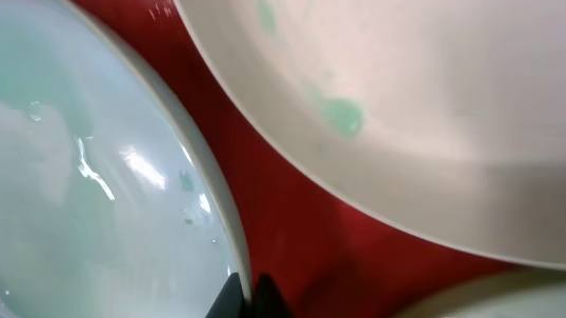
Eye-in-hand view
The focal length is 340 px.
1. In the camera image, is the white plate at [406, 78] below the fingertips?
No
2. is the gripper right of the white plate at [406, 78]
No
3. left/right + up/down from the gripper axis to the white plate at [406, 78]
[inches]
Right: 1.6 in, up: 2.2 in
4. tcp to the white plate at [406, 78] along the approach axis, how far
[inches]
0.6 in
